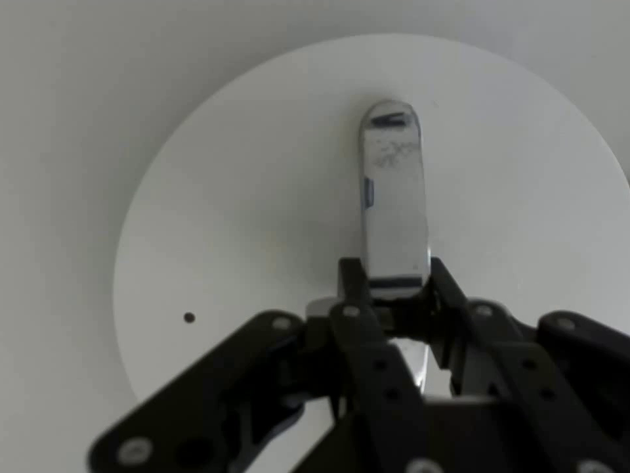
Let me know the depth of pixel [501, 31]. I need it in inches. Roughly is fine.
9
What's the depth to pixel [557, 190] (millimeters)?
181
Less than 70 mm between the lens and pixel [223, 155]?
No.
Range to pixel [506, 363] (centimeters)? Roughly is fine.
10
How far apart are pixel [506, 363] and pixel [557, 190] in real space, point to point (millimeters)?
106
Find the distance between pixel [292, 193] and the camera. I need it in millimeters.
180
